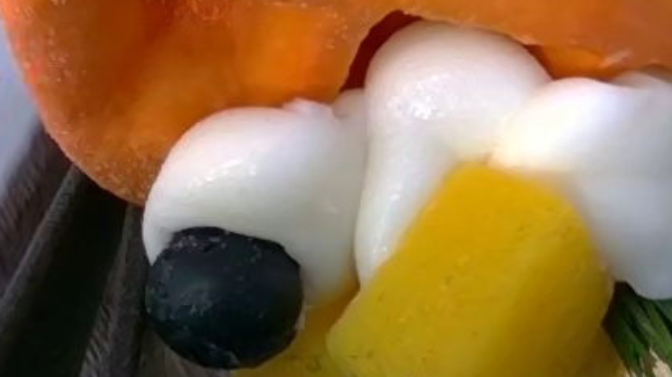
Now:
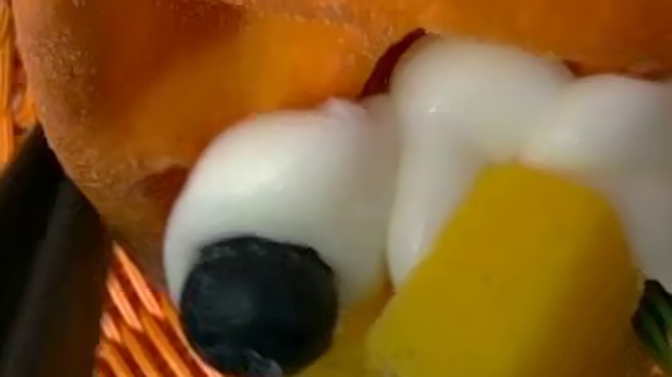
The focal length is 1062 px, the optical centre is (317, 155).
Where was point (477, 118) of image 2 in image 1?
moved
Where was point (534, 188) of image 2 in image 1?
moved
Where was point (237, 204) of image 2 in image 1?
moved
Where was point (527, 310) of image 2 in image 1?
moved
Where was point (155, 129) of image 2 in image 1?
moved
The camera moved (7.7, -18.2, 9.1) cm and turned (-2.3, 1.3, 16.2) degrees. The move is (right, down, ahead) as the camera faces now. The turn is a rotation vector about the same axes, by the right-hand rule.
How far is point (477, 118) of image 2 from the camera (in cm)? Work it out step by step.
Match in image 1: it moved, so can't triangulate
Depth: about 8.3 cm
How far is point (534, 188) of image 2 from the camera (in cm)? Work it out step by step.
Match in image 1: it moved, so can't triangulate
Depth: about 8.2 cm
